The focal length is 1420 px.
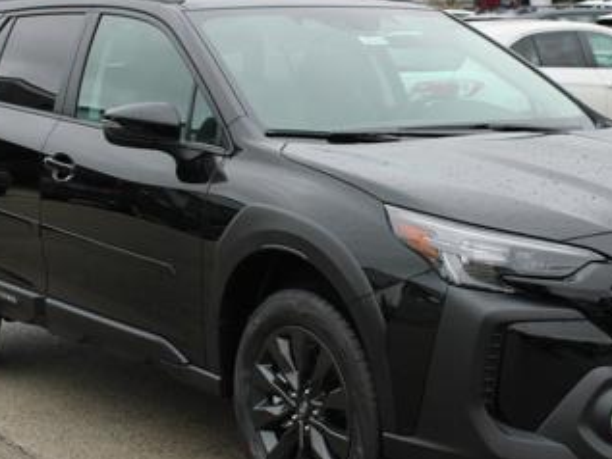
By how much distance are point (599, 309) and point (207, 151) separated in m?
1.62

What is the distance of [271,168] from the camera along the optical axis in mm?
4679

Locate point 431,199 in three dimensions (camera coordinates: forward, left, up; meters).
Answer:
(4.19, -0.37, 0.09)

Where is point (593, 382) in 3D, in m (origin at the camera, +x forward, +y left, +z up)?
(3.93, -0.80, -0.43)

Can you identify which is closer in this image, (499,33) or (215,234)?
(215,234)

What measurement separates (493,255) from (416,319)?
291mm

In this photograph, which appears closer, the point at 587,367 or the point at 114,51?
the point at 587,367

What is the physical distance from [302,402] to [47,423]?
183 cm

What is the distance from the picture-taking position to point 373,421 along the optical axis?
420 cm

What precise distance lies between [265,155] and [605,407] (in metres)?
1.47

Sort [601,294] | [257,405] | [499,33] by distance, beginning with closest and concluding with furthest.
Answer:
[601,294], [257,405], [499,33]

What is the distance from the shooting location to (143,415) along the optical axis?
6046 millimetres

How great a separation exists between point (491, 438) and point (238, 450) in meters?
1.71

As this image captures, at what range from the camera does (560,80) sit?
50.2 ft

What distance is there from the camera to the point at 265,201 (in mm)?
4602

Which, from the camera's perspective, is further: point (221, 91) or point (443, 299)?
point (221, 91)

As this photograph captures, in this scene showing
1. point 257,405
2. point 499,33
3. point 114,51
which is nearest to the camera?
point 257,405

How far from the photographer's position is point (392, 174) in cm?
438

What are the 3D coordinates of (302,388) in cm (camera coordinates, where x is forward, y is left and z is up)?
(453, 1, -51)

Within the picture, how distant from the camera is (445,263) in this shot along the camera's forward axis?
13.3 ft

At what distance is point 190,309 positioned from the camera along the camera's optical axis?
4983mm

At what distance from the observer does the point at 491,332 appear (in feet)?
12.9

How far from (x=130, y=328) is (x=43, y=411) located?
107 centimetres
